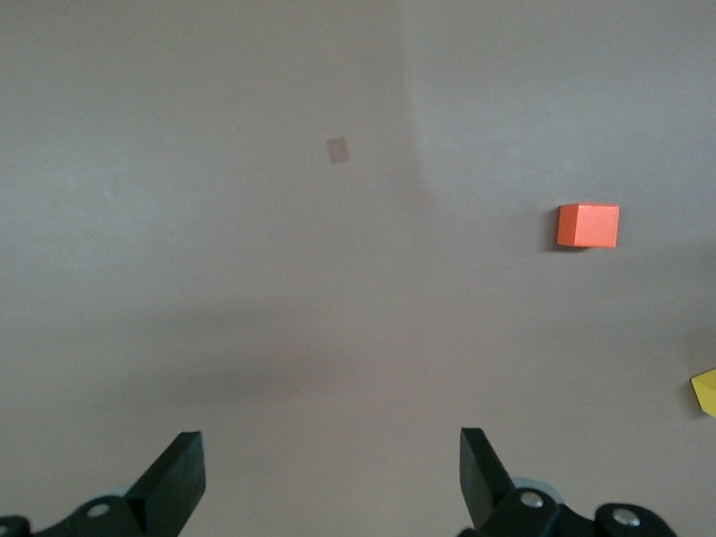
Length of the straight line joining point (x=36, y=200) and point (x=652, y=170)?
[A] 19.6 cm
[B] 30.9 cm
[C] 77.3 cm
[D] 48.9 cm
C
Looking at this photo, what's the depth of point (x=116, y=242)?
[A] 92.2 cm
[B] 54.9 cm
B
Depth reading at point (x=175, y=454)?
[A] 13.1 cm
[B] 21.6 cm
A
Estimate how far from the lens point (x=36, y=200) is.
[A] 54.4 cm
[B] 38.4 cm
A
Find the depth of point (x=652, y=279).
[A] 25.9 cm
[B] 54.7 cm
B
Depth of point (x=652, y=170) from the viewer?
[A] 111.6 cm
[B] 25.3 cm
[C] 12.0 cm
[D] 53.1 cm
D
What distance separates point (x=562, y=396) from the camera?
[A] 56.6 cm
[B] 23.7 cm
[C] 36.6 cm
[D] 87.4 cm
A
